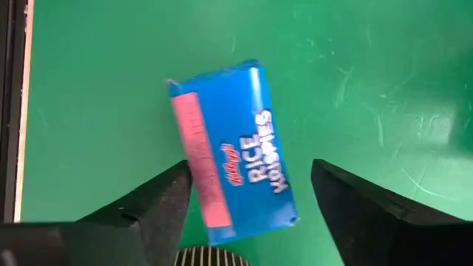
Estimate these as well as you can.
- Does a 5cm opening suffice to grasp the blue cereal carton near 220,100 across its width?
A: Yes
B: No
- A
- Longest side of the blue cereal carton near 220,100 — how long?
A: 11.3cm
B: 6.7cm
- B
